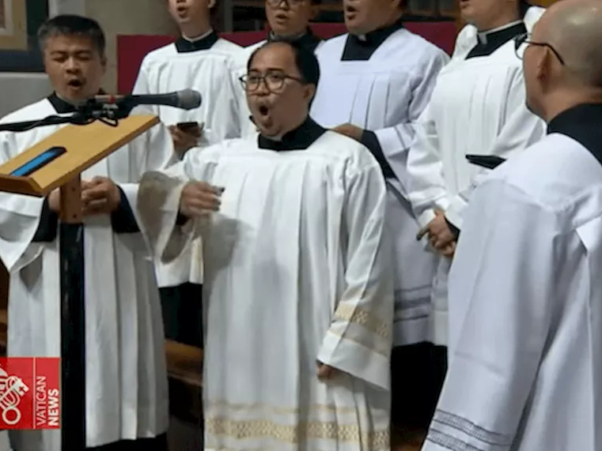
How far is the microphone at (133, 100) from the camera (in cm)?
279.1
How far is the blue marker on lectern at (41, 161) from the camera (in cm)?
306.6
